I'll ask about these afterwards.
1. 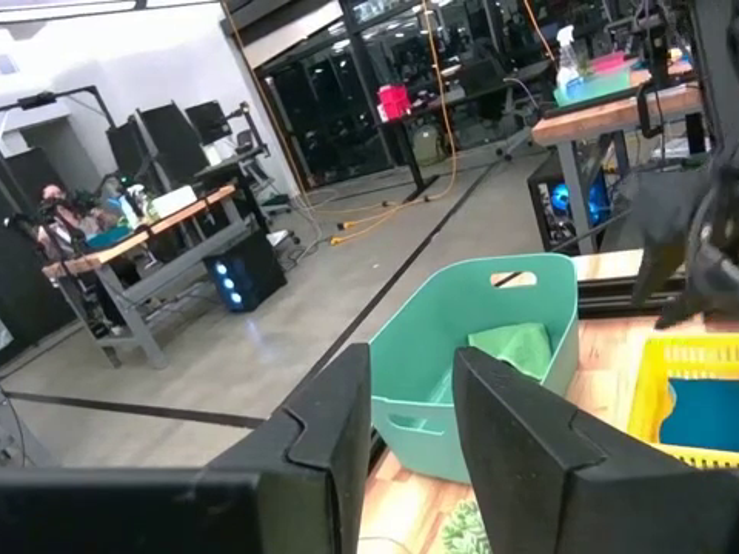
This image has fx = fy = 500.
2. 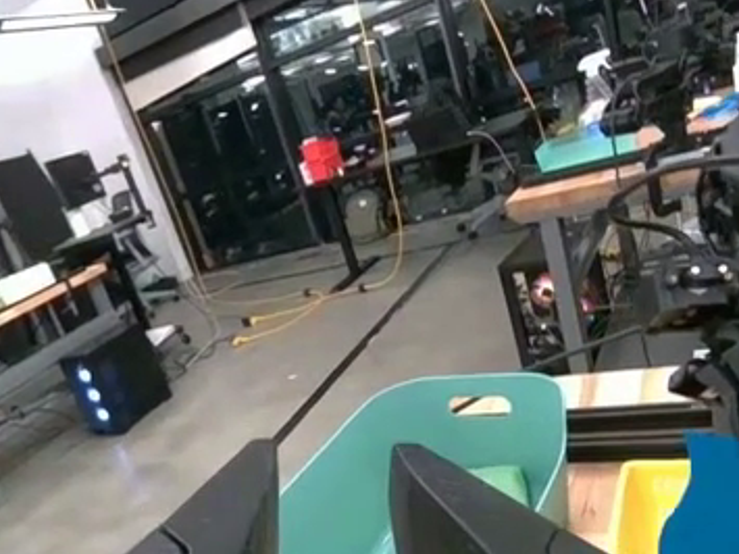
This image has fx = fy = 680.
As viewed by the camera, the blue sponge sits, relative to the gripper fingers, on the right.
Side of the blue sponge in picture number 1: right.
